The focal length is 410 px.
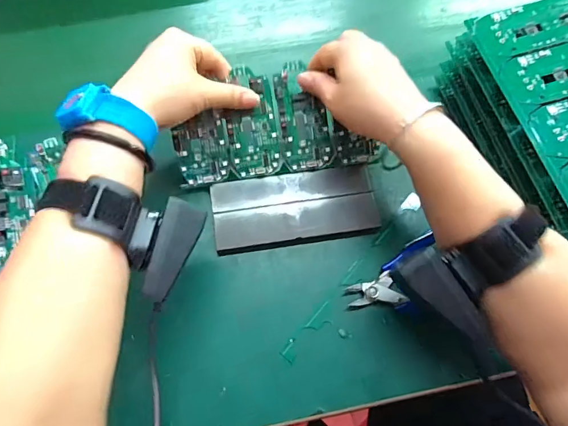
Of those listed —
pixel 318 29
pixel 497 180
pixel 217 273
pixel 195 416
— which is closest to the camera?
pixel 497 180

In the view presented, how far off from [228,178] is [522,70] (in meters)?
0.261

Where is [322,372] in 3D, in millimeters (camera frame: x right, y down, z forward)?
(31, 130, 335)

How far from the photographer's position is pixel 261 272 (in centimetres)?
36.2

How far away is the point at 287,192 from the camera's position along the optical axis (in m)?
0.379

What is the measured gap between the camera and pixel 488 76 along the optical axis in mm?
341

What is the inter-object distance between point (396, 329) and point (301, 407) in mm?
101

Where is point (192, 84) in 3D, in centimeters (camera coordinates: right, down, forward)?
(-7.0, -9.9, 31.4)

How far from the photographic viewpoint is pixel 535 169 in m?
0.319

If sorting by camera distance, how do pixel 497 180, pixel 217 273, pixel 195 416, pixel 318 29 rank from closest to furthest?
pixel 497 180 < pixel 195 416 < pixel 217 273 < pixel 318 29

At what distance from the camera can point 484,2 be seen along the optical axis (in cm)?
49.9

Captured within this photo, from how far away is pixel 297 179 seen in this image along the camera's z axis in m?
0.383

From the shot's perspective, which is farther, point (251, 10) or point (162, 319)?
point (251, 10)

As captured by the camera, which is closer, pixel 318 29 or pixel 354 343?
pixel 354 343

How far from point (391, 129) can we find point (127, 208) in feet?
0.624

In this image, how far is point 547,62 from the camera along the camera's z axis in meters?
0.331

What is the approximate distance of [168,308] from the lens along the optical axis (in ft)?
1.122

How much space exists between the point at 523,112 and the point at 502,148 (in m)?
0.042

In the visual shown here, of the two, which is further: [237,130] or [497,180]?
[237,130]

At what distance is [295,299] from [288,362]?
5.2cm

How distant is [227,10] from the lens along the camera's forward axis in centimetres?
47.6

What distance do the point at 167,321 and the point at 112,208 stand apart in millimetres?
130

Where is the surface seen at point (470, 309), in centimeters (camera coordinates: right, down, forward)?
(12.8, 6.6, 28.3)
